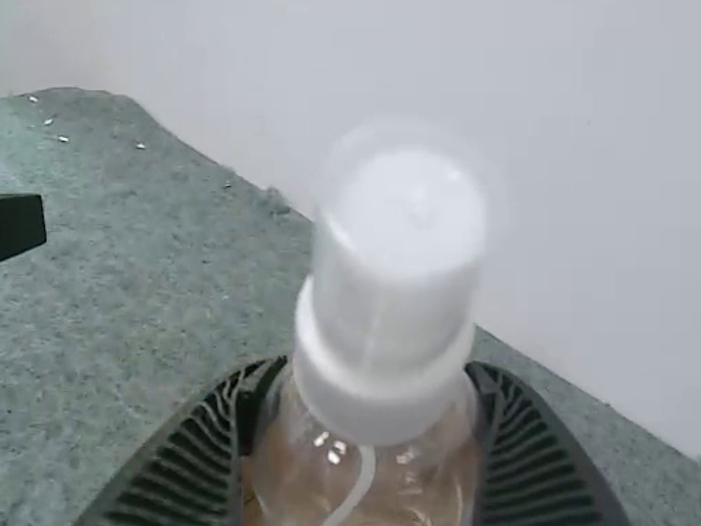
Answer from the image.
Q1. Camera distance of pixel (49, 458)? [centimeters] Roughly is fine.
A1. 33 cm from the camera.

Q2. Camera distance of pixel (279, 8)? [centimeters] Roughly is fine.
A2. 64 cm from the camera.

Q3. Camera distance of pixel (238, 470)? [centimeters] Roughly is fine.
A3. 10 cm from the camera.

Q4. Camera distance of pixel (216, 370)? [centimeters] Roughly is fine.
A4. 42 cm from the camera.

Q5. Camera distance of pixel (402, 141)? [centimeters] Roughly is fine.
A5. 60 cm from the camera.

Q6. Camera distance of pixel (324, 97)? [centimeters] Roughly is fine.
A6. 64 cm from the camera.

